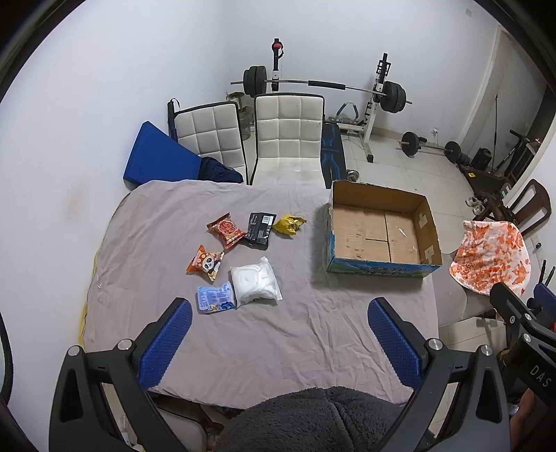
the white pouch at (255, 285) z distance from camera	52.0 centimetres
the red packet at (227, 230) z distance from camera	63.5 centimetres
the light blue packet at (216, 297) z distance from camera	51.8 centimetres
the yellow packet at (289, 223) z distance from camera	62.1 centimetres
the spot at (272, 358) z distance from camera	46.5 centimetres
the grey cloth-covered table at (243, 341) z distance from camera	48.8 centimetres
